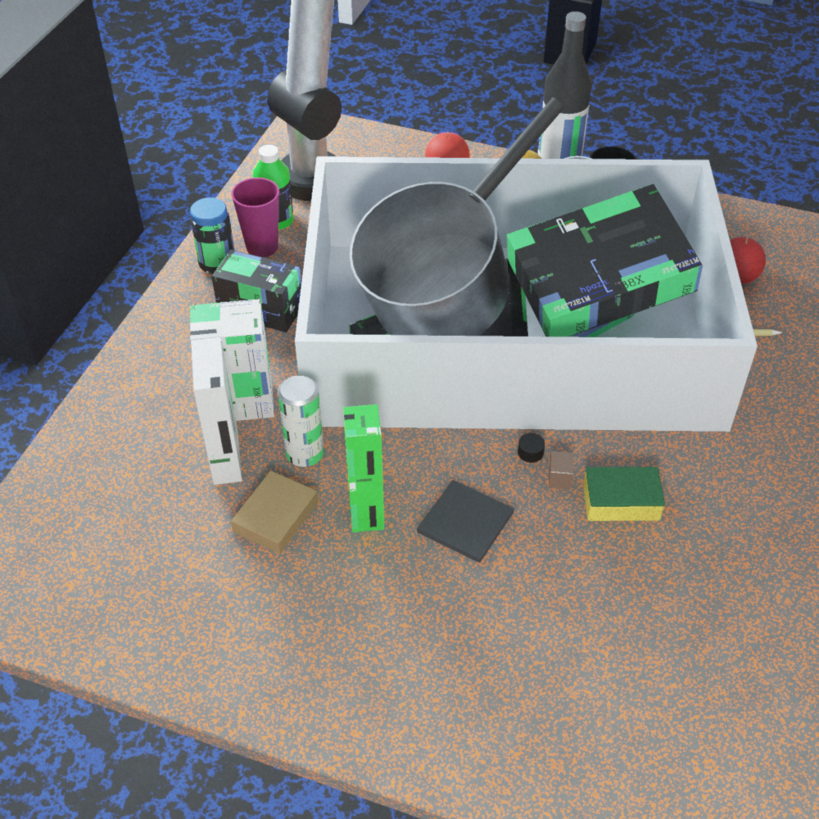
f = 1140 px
How much distance separates the camera from the box located at (274, 512)?
1.48 metres
Which of these is closer to the viewer: the sponge located at (623, 494) or the cup located at (258, 214)?
The sponge
Report the depth value at the spot at pixel (399, 187).
1.77 metres
What's the z-distance of the spot at pixel (440, 319) from the camera?
1.48 metres
Let me know the depth of the spot at pixel (368, 306).
1.77 metres
Measure how far the sponge located at (623, 494) and the cup located at (258, 214) are from each other.
0.72 metres
